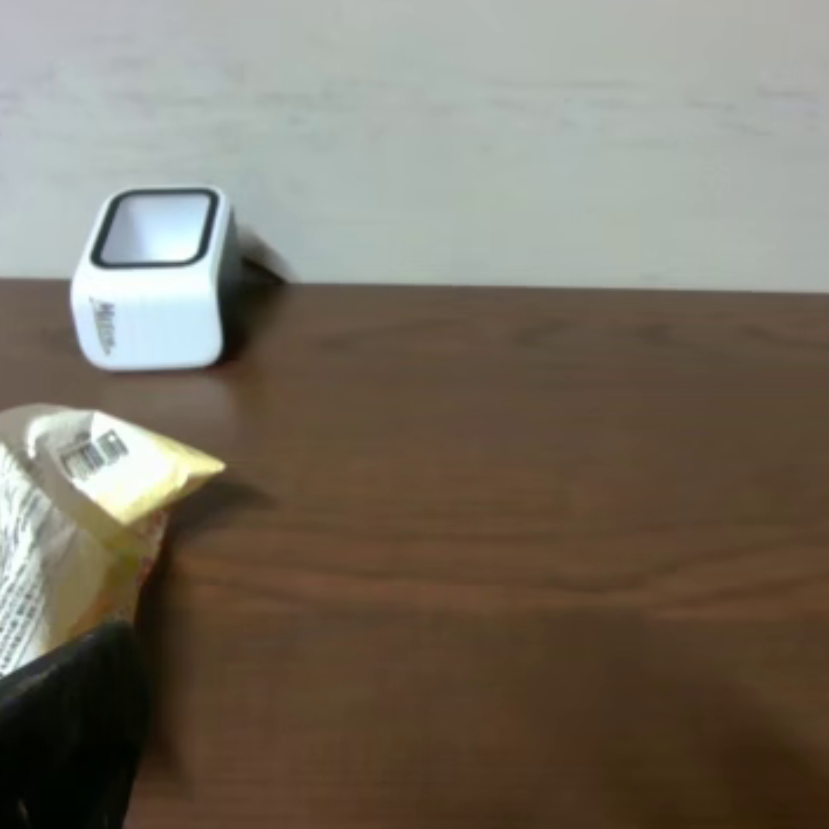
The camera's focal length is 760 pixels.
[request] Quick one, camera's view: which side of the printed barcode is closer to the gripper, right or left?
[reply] Right
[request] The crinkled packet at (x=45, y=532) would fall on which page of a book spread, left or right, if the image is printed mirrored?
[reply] Right
